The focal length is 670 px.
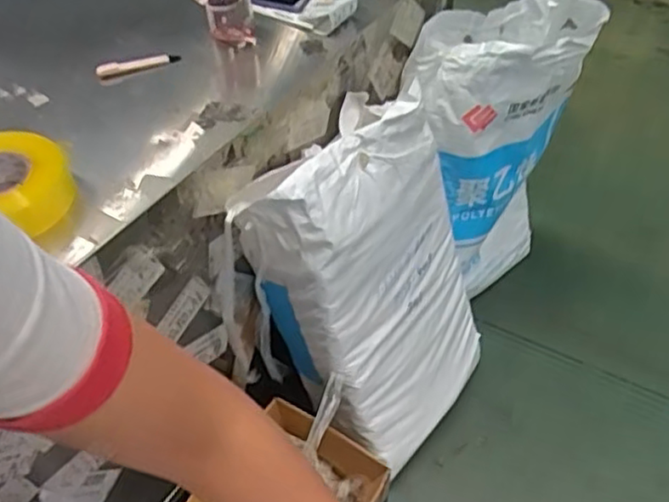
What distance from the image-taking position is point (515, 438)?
1.571 meters

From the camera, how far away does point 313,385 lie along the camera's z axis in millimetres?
1339

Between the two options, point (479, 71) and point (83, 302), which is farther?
point (479, 71)

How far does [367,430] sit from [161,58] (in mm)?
804

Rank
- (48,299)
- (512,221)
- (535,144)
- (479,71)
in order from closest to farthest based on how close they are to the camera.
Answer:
1. (48,299)
2. (479,71)
3. (535,144)
4. (512,221)

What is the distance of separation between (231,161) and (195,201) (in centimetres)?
8.6

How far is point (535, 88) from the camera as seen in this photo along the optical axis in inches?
53.03

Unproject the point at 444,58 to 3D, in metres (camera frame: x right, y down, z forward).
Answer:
(0.220, -0.378, 1.314)

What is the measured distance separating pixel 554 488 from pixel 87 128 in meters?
1.223

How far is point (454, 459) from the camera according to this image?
151.7 centimetres

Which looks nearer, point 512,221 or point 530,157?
point 530,157

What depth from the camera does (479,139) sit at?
4.568ft

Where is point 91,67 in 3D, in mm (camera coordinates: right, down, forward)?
(-399, -302, 1131)

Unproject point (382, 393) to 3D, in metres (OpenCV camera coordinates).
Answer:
(0.100, 0.286, 1.317)

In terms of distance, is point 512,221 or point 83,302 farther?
point 512,221

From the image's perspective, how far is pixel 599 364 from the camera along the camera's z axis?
1.664m

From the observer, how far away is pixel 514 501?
4.803 ft

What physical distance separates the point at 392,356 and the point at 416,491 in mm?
364

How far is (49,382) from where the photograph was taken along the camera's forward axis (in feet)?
1.025

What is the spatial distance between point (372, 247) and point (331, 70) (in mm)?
319

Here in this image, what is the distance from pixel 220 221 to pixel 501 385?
929 mm

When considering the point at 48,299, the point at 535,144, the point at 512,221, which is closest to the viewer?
the point at 48,299

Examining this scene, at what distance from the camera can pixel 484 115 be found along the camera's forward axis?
52.94 inches
